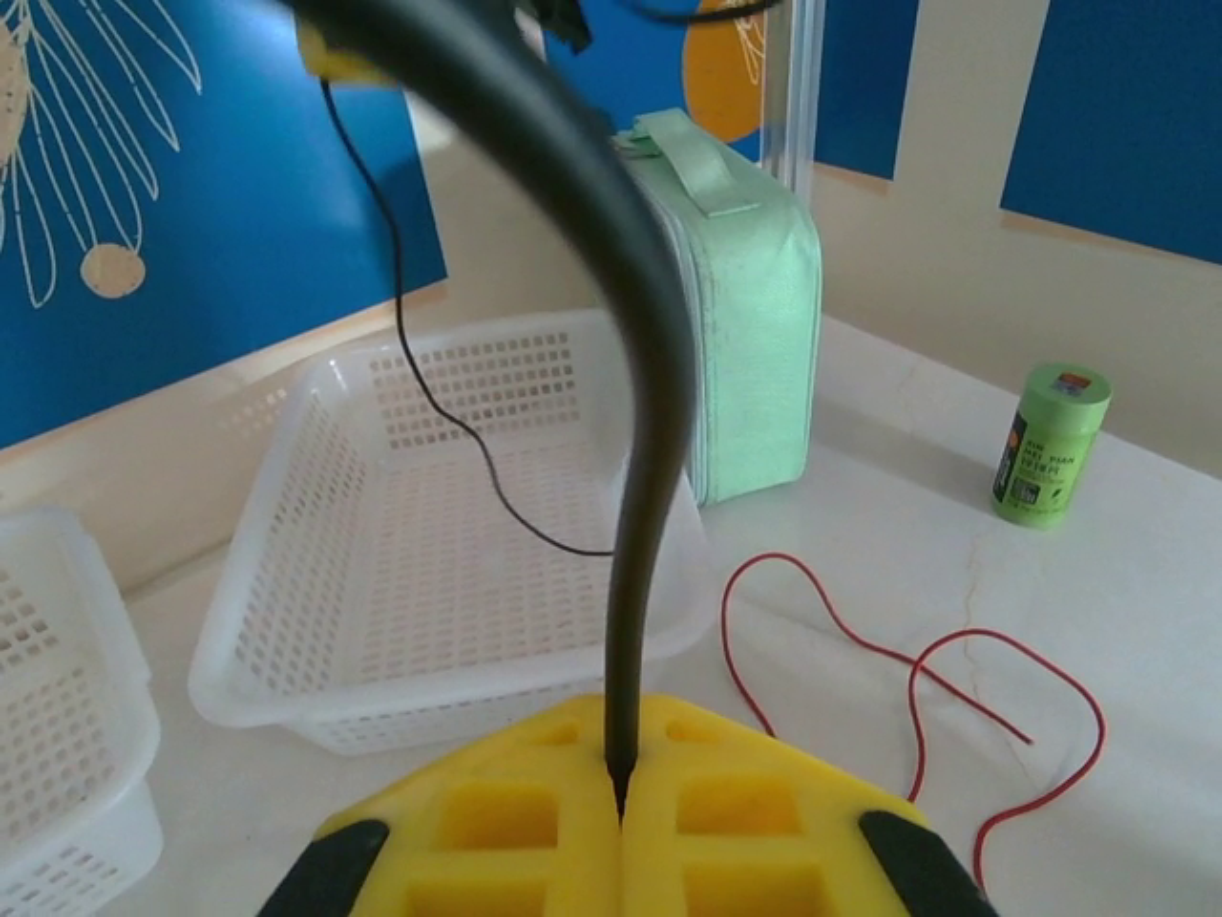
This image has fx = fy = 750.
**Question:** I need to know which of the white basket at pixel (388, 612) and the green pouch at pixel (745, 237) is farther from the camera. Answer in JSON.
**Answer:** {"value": "white basket"}

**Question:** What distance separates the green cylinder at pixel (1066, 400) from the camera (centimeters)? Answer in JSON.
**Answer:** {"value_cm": 47.0}

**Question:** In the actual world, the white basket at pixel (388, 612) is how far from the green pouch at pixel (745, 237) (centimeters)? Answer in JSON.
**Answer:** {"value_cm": 33.6}

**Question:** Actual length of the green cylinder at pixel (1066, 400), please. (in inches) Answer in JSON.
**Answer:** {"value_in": 4.5}

